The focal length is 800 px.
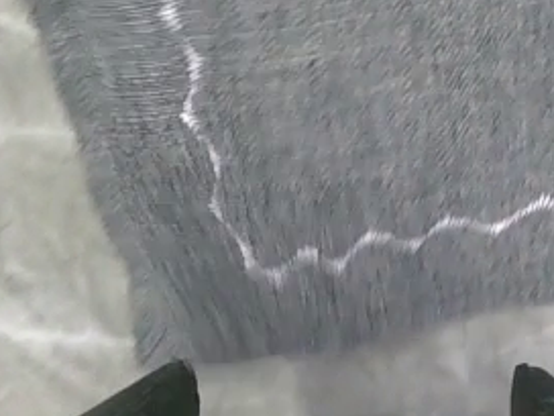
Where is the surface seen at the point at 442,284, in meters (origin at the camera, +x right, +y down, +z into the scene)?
(0.040, 0.018, 0.187)

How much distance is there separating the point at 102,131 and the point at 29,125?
1.7 centimetres

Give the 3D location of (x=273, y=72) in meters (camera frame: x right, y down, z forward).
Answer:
(0.000, -0.029, 0.179)

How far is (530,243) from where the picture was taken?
0.181m

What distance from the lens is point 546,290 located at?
18.4 cm

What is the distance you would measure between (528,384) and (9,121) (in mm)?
129

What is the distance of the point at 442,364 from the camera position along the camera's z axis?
0.193 m

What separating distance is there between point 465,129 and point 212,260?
6.6cm

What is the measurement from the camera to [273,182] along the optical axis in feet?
0.611

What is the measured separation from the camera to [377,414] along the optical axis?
0.199m

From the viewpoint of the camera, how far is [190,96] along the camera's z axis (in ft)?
0.602

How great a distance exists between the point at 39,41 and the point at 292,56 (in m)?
0.055

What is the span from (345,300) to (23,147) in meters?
0.082

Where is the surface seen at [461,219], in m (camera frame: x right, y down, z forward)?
(0.043, 0.003, 0.182)

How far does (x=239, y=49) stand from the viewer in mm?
179

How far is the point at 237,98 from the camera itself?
182 millimetres

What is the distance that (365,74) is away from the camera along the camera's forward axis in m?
0.177

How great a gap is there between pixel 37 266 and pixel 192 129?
0.171ft
